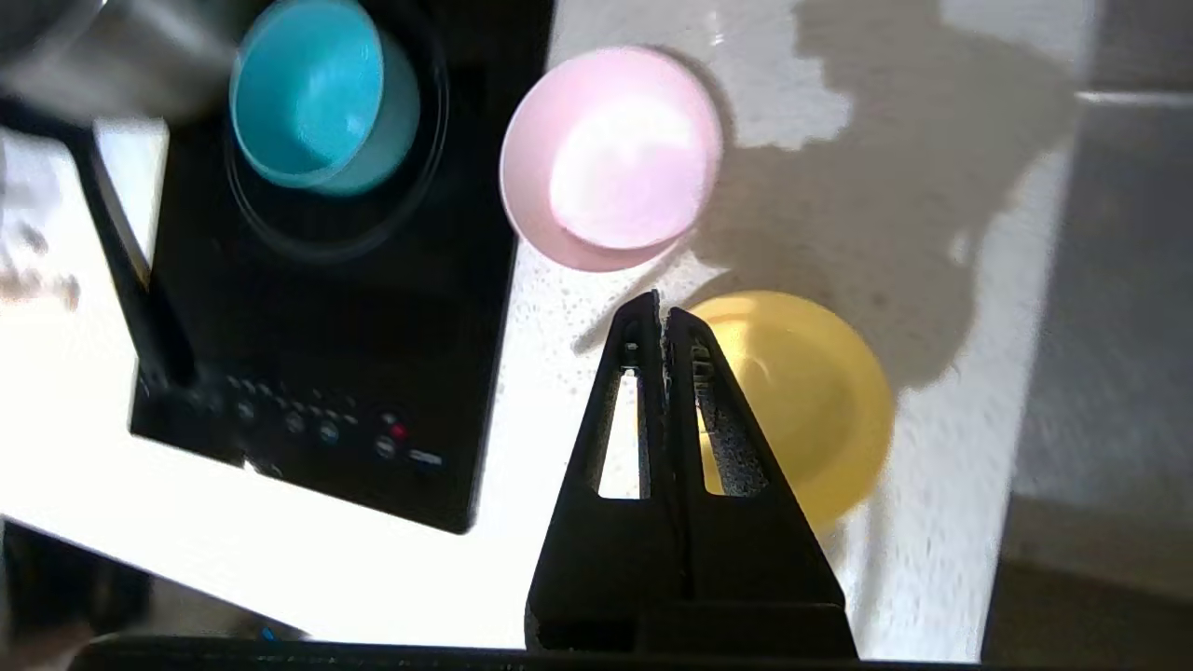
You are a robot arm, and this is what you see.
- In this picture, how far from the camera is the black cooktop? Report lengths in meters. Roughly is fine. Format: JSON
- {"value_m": 0.42}
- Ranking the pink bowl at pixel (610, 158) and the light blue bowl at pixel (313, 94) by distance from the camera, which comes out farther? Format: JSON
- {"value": "light blue bowl"}
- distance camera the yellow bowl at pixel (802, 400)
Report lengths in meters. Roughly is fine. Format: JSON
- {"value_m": 0.30}
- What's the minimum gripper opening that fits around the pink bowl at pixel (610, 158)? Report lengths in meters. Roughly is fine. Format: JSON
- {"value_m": 0.12}
